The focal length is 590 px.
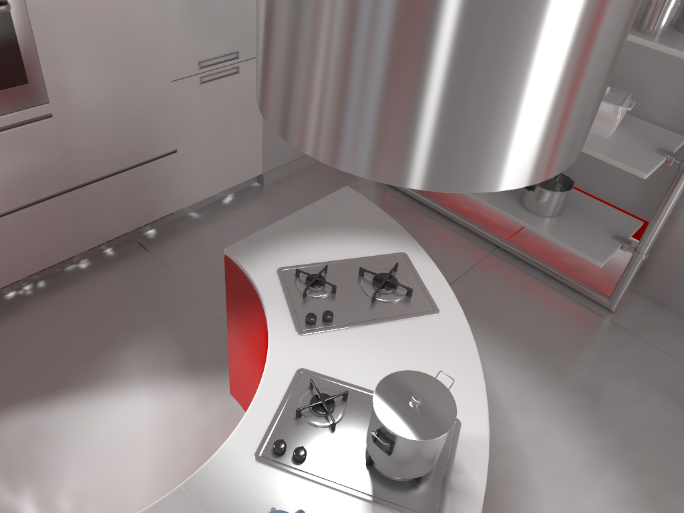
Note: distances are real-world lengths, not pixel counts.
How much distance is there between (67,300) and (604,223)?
9.13ft

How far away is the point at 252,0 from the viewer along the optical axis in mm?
3044

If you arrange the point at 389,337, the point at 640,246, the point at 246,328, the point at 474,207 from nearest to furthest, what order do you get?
the point at 389,337 → the point at 246,328 → the point at 640,246 → the point at 474,207

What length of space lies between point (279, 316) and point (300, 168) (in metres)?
2.39

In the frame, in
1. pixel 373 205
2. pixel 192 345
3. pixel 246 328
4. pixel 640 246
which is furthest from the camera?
pixel 640 246

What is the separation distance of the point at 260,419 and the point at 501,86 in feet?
3.32

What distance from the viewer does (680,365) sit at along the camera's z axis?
2.97 metres

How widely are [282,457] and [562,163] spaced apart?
908 millimetres

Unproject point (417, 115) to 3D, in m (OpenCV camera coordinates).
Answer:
(0.11, -0.20, 0.86)

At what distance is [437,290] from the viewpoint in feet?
6.28

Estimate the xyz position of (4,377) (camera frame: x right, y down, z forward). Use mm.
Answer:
(-1448, 517, 2540)

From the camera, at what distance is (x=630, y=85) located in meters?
2.99

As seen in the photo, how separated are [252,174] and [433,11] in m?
3.04

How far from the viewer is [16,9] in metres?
2.25

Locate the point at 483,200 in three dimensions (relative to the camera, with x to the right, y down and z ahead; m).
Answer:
(0.76, -0.30, 3.20)

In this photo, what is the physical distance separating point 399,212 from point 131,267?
164cm

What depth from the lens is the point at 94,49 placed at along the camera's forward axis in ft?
8.39

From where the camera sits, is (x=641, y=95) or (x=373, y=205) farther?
(x=641, y=95)

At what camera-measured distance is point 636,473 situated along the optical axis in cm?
248

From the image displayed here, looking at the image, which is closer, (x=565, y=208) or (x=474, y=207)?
(x=565, y=208)

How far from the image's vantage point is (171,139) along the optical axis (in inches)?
122

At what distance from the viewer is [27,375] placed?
256 centimetres

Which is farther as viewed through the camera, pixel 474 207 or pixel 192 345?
pixel 474 207
